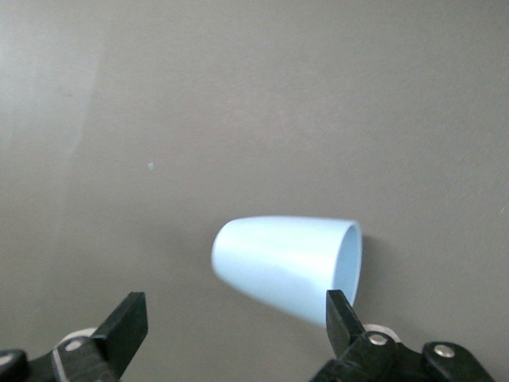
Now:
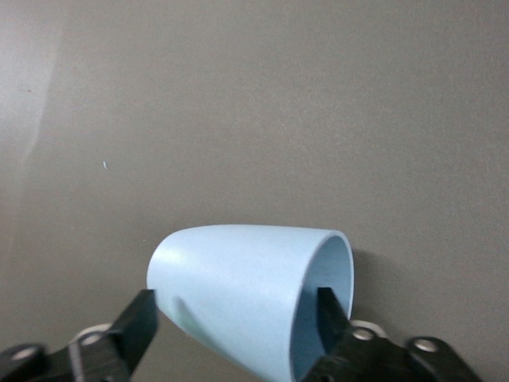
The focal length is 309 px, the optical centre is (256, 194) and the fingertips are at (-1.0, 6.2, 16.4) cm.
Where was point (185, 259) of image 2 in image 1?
[244, 245]
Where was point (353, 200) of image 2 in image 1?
[364, 194]
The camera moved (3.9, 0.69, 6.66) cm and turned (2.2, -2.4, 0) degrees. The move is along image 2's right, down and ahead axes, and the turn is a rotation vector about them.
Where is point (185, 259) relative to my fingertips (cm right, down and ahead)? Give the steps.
In image 1: (244, 245)
Lens distortion: small
Corrected for the turn = (244, 245) rotated by (-2.2, 2.4, 0) degrees = (257, 257)
Parallax in x = 257 - 185 = 72 px
Pixels from centre = 257 - 256 = 1 px
Depth = (focal length · move right - pixels from centre · move ahead) / parallax = (309 · 3.9 - 1 · 6.66) / 72 = (1205.1 - 6.66) / 72 = 1198.44 / 72 = 16.6 cm
Right of the camera = (x - centre x) · depth / focal length = (185 - 256) · 16.6 / 309 = -3.8 cm
Down from the camera = (y - centre y) · depth / focal length = (259 - 194) · 16.6 / 309 = 3.5 cm
From the fingertips = (right, down, depth) - fingertips = (-3.8, 3.5, 16.6) - (-1.0, 6.2, 16.4) = (-2.8, -2.7, 0.2) cm
Between the fingers? no
